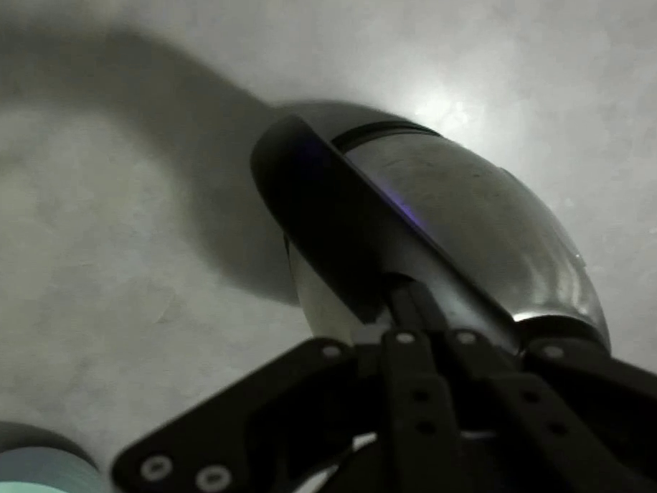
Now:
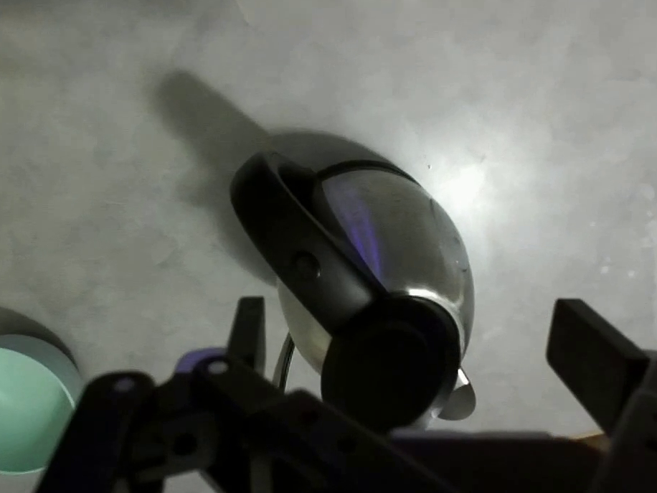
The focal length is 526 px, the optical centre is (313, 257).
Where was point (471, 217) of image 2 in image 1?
[526, 167]
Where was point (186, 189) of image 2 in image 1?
[168, 223]
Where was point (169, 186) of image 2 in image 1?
[146, 225]
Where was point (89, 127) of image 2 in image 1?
[20, 177]
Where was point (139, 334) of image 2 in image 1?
[157, 406]
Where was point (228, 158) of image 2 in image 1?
[211, 171]
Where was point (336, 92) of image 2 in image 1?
[330, 52]
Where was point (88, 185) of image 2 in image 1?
[42, 250]
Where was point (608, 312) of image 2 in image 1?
out of view
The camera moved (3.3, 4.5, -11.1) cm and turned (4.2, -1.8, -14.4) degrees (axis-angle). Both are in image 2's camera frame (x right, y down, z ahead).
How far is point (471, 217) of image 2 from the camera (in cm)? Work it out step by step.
Match in image 1: (526, 167)
Lens distortion: small
Without the rotation = (526, 167) rotated by (-4.2, 1.8, 14.4) degrees = (555, 263)
Parallax in x = 555 - 471 = 84 px
Pixels from centre = 555 - 313 = 242 px
Depth = (focal length · move right - pixels from centre · move ahead) / parallax = (526 · 3.3 - 242 · (-11.1)) / 84 = (1735.8 - (-2686.2)) / 84 = 4422 / 84 = 52.6 cm
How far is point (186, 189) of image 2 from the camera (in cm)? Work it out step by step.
Match in image 1: (168, 223)
Lens distortion: small
Without the rotation = (168, 223) rotated by (-4.2, 1.8, 14.4) degrees = (194, 229)
Parallax in y = 229 - 189 = 40 px
Pixels from centre = 229 - 257 = -28 px
Depth = (focal length · move down - pixels from centre · move ahead) / parallax = (526 · 4.5 - (-28) · (-11.1)) / 40 = (2367 - 310.8) / 40 = 2056.2 / 40 = 51.4 cm
